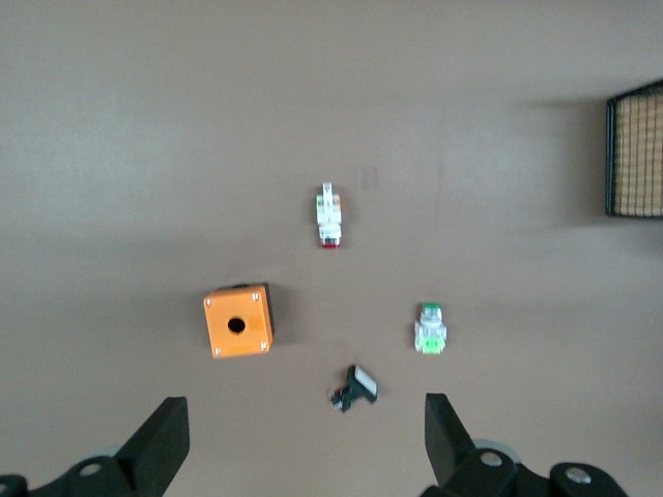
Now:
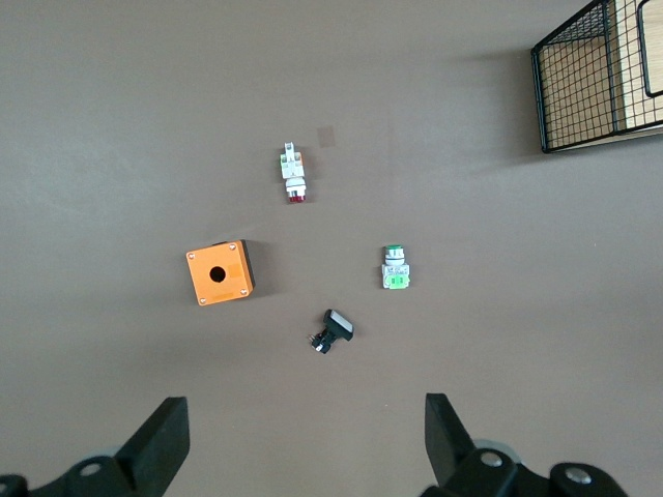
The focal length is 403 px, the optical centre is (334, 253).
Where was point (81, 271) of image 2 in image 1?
[86, 301]
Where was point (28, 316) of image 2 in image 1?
[25, 344]
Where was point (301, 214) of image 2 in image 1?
[333, 261]
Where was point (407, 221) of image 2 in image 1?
[448, 277]
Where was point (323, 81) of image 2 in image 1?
[372, 116]
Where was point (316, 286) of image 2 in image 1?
[341, 339]
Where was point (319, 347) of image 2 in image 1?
[338, 404]
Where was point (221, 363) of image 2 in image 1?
[230, 412]
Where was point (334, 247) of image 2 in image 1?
[365, 300]
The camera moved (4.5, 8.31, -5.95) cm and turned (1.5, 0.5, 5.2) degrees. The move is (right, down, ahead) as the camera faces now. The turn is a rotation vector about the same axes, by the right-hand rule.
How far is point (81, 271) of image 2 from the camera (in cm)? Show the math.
Match in image 1: (86, 301)
Lens distortion: small
Without the rotation = (86, 301) rotated by (-1.5, -0.5, -5.2) degrees = (86, 335)
Shift in y = 335 - 271 = 64 px
Pixels from centre = 335 - 253 = 82 px
Depth = (focal length * move down - pixels from centre * move ahead) / shift = (403 * 8.31 - 82 * (-5.95)) / 64 = (3348.93 - (-487.9)) / 64 = 3836.83 / 64 = 60.0 cm
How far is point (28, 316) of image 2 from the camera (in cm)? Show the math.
Match in image 1: (25, 344)
Lens distortion: small
Without the rotation = (25, 344) rotated by (-1.5, -0.5, -5.2) degrees = (27, 384)
Shift in y = 384 - 316 = 68 px
Pixels from centre = 384 - 253 = 131 px
Depth = (focal length * move down - pixels from centre * move ahead) / shift = (403 * 8.31 - 131 * (-5.95)) / 68 = (3348.93 - (-779.45)) / 68 = 4128.38 / 68 = 60.7 cm
